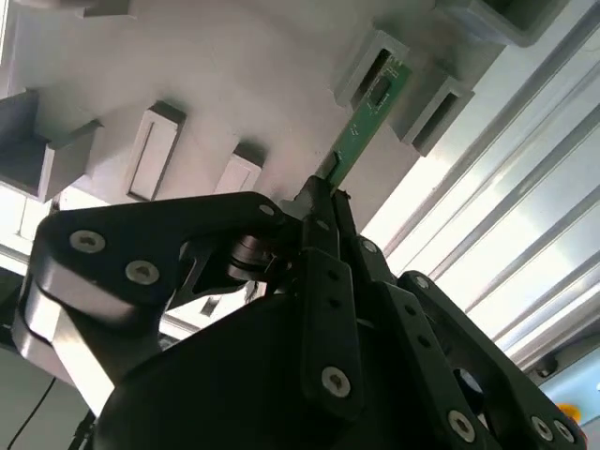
[request] Figure out whether the grey fixture block at (362,66) or point (35,261) is nearer the camera. Answer in JSON.
[reply] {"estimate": "point (35,261)"}
[request] Figure out whether point (199,40) or point (307,225) is nearer the camera. Answer in JSON.
[reply] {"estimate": "point (307,225)"}
[request] Figure out whether point (381,265) or point (348,64) is nearer the camera. Answer in JSON.
[reply] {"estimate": "point (381,265)"}
[request] Figure out whether point (503,363) or point (537,37) is nearer the camera. Answer in JSON.
[reply] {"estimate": "point (503,363)"}
[request] What's the length of the vector from point (381,265) to the grey fixture block at (362,66) (centimeters)? Answer in JSON.
[reply] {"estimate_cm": 9.0}
[request] How distant is point (35,261) from point (307,225) (centimeters)? Answer in JSON.
[reply] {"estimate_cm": 7.4}
